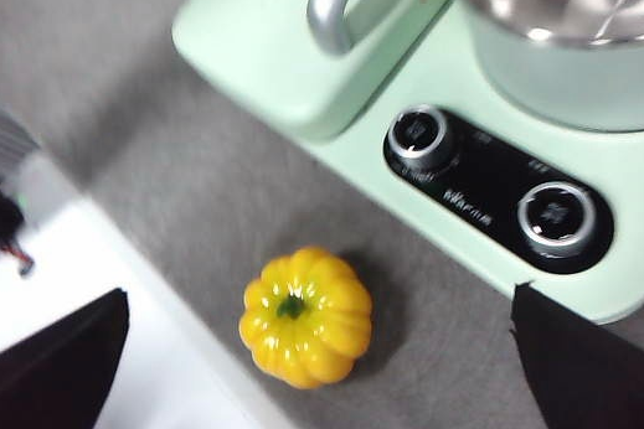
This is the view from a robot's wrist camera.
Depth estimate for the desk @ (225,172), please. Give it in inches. 17.8 in
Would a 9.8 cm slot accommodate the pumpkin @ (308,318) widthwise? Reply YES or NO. YES
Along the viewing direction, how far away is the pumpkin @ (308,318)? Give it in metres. 0.319 m
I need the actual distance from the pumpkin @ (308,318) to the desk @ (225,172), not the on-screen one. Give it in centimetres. 17.2 cm
